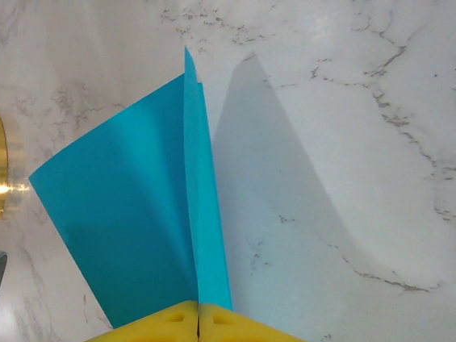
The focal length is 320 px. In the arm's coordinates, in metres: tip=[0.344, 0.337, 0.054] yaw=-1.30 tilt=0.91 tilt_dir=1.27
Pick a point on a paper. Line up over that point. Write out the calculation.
Paper: at (144, 243)
Where the gripper would land: (276, 292)
Offset right in the picture ~ -0.034 m
Offset up in the picture ~ 0.018 m
Picture right, in the arm's axes = (cos(yaw), sin(yaw)) = (cos(-1.30), sin(-1.30)) = (0.267, -0.964)
Picture up, in the arm's axes = (-sin(yaw), cos(yaw)) = (0.964, 0.267)
Move = offset right * picture right + offset up * picture up = -0.034 * (0.267, -0.964) + 0.018 * (0.964, 0.267) = (0.008, 0.038) m
Target = tip + move = (0.344, 0.337) + (0.008, 0.038) = (0.352, 0.375) m
Length of the move = sqrt(0.008**2 + 0.038**2) = 0.039 m
Lined up before the move (within 0.02 m)? 0.039 >= 0.02, so no
